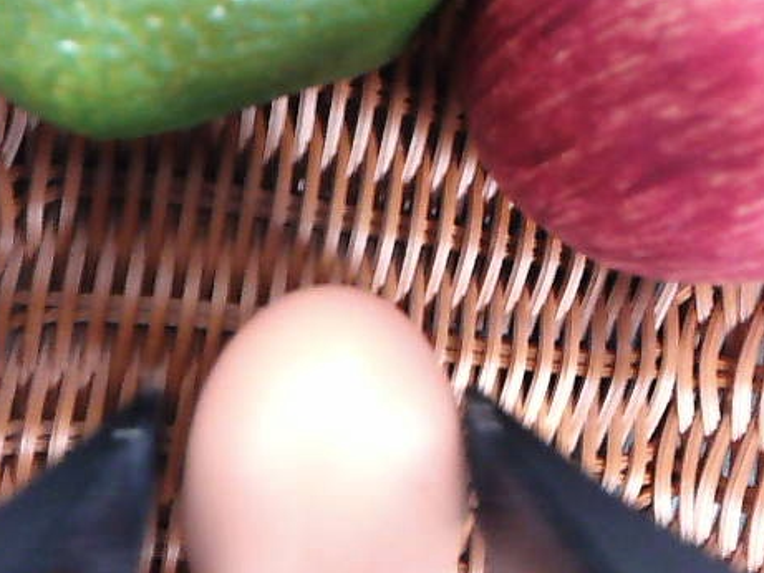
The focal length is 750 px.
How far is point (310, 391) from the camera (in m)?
0.102
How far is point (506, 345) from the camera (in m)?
0.146
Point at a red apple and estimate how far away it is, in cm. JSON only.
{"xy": [640, 73], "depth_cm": 8.1}
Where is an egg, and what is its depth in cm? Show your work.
Pixel: (323, 510)
Edge pixels: (188, 457), (463, 457)
Size in pixels = 463 - 188 = 275 px
True size ≈ 4.0 cm
Distance from the camera = focal length × true size / size in pixels = 750 × 4.0 / 275 = 10.9 cm
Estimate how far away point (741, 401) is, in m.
0.138
